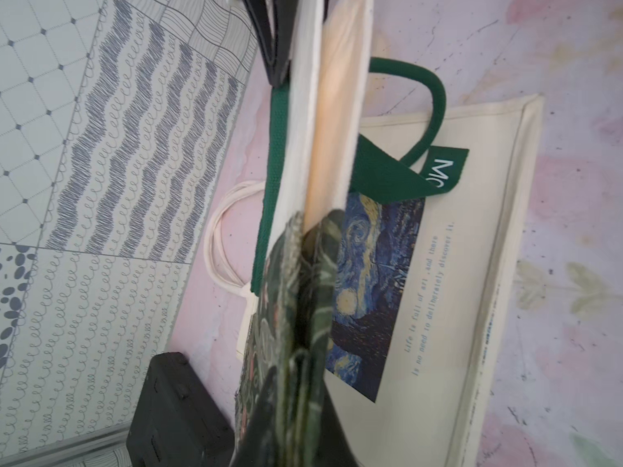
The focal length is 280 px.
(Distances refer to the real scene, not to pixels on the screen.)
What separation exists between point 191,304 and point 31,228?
296mm

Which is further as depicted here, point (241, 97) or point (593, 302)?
point (241, 97)

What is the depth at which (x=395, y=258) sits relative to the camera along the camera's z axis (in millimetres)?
315

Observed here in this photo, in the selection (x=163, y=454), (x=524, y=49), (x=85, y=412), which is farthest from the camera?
(x=85, y=412)

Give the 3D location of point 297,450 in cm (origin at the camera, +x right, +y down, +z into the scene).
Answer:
(-0.4, 4.8, 6.6)

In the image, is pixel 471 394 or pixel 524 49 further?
pixel 524 49

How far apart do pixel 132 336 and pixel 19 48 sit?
0.515m

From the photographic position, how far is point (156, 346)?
63.8 centimetres

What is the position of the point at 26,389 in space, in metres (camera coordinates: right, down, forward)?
(-0.520, 0.265, 0.476)

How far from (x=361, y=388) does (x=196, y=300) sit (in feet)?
1.294

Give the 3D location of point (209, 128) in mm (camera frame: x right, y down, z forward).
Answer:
(-224, -215, 586)

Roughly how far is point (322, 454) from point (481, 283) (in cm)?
25.4

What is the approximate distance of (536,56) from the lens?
0.270 metres

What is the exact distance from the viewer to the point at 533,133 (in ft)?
0.823

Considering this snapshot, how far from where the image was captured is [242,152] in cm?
55.2

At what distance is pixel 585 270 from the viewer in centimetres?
23.1

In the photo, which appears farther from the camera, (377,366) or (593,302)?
(377,366)

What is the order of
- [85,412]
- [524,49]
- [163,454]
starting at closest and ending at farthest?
[524,49] → [163,454] → [85,412]

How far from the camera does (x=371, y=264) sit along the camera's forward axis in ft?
1.096

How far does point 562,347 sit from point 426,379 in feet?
0.359

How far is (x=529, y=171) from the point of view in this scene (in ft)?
0.837

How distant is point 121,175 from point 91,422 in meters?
0.506

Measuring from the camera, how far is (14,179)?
1.291ft
